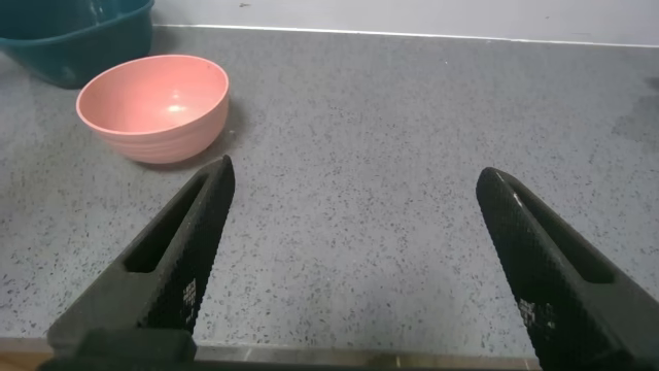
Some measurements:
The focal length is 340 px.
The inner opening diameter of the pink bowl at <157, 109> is 14.9 centimetres.
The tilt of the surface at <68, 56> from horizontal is 70 degrees.
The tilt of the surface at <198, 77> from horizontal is 66 degrees.
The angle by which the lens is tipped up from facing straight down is 45 degrees.
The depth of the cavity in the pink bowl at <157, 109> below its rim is 6.1 centimetres.
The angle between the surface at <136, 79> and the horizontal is 71 degrees.
